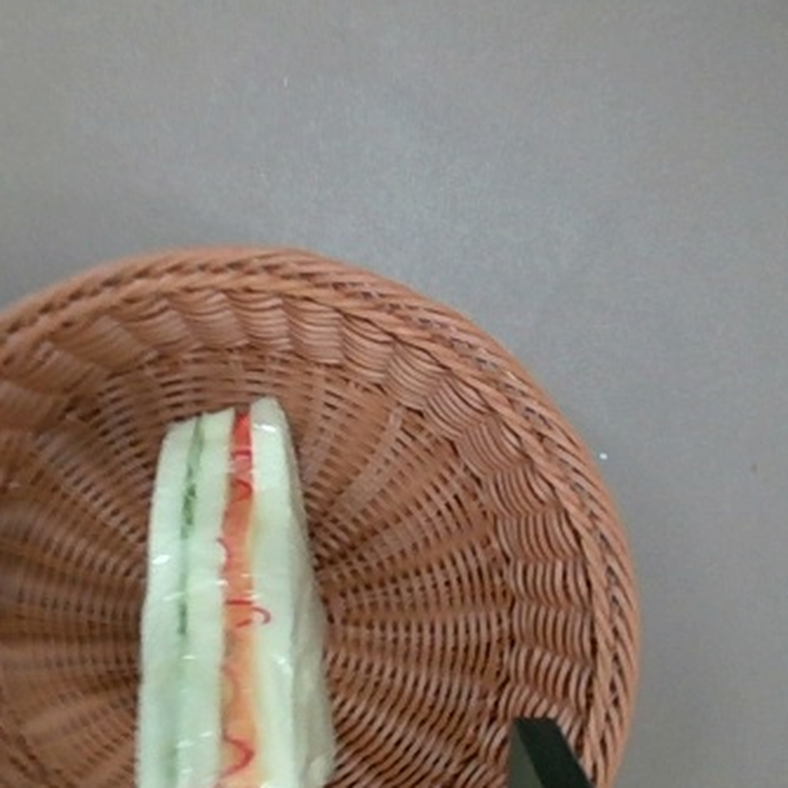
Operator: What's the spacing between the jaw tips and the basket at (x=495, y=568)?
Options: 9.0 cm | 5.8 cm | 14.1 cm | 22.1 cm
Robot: 22.1 cm
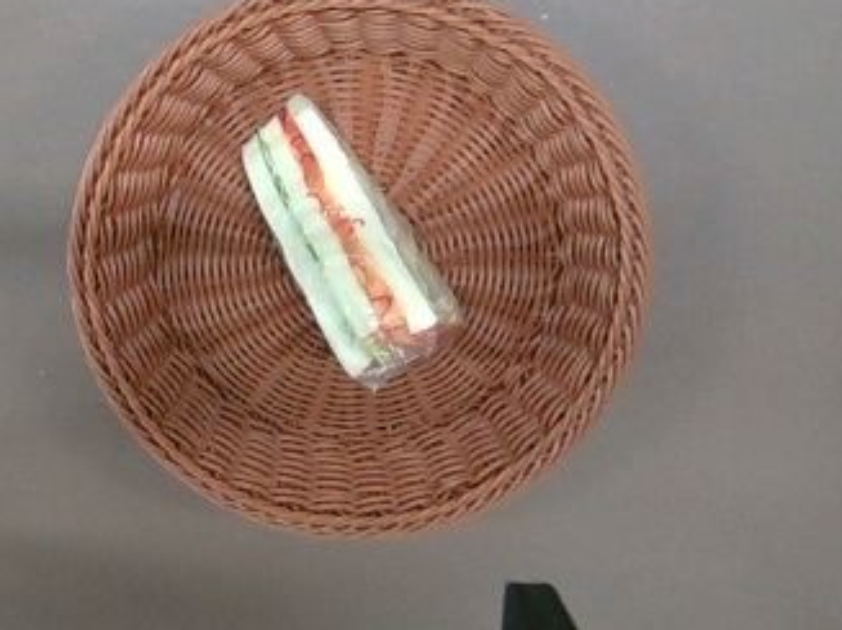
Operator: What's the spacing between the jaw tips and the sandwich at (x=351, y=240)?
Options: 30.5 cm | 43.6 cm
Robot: 30.5 cm
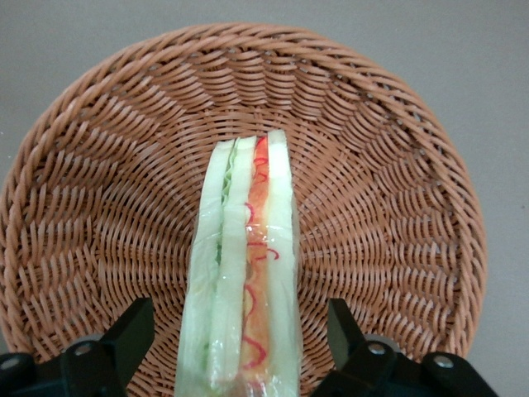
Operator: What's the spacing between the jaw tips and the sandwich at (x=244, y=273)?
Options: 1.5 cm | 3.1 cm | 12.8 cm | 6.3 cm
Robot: 3.1 cm
